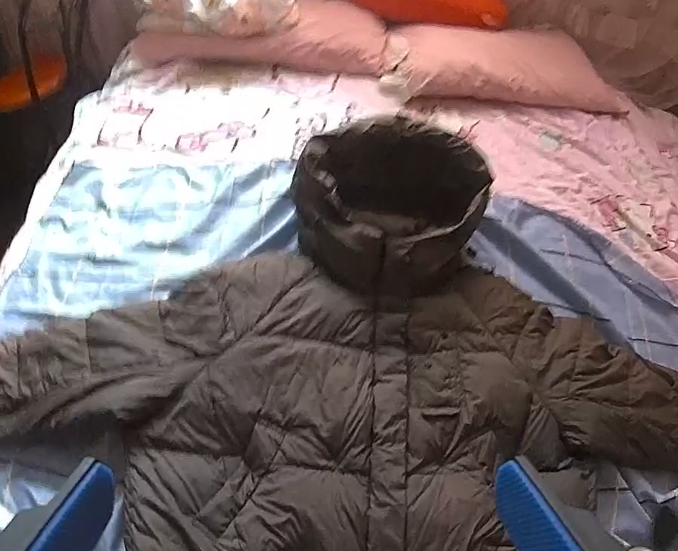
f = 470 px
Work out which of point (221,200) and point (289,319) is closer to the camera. Point (289,319)
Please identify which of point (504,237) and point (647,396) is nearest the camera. Point (647,396)
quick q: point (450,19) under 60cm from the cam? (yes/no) No
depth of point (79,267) Approx. 63.9cm
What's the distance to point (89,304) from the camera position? Approx. 60.1cm
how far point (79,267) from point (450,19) Approx. 102.0cm
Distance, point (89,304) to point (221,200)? Approx. 26.4cm
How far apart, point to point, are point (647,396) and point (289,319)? Approx. 52.8cm
